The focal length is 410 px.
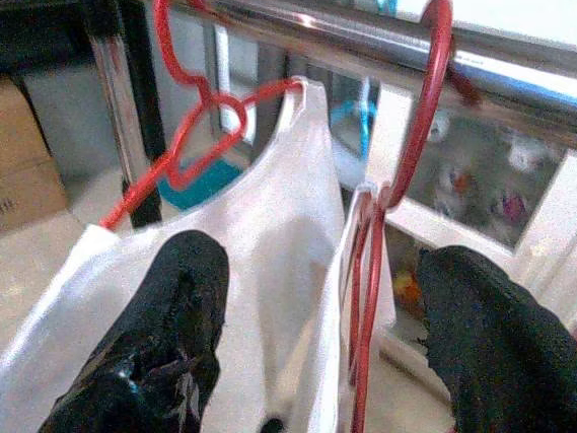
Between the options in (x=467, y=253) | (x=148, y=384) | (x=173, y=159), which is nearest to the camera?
(x=148, y=384)

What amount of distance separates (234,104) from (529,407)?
24.6cm

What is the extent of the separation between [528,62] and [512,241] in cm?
68.7

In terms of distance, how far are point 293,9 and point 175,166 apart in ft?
0.37

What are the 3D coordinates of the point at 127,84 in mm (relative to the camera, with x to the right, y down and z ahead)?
(-135, -110, 344)

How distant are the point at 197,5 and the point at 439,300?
0.531 feet

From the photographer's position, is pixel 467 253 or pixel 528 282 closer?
pixel 467 253

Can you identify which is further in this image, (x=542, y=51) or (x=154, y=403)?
(x=542, y=51)

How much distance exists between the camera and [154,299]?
7.2cm

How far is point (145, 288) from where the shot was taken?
0.250 feet

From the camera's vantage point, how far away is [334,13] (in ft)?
0.46

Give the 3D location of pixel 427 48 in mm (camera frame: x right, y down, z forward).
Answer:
(40, -48, 118)

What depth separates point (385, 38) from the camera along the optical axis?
12.6 centimetres

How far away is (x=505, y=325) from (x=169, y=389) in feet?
0.18

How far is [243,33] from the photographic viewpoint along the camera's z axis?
17.2 centimetres

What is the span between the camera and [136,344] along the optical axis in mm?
63

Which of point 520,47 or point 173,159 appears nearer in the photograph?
point 520,47

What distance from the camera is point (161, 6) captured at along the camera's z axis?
0.19m

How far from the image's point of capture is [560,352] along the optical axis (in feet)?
0.20

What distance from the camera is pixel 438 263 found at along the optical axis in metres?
0.10

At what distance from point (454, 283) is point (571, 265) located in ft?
2.09

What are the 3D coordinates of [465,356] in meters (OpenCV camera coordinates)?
(0.035, 0.027, 0.079)

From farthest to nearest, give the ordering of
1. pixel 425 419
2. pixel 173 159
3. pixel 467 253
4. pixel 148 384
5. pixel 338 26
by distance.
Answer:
pixel 425 419 > pixel 173 159 > pixel 338 26 > pixel 467 253 > pixel 148 384
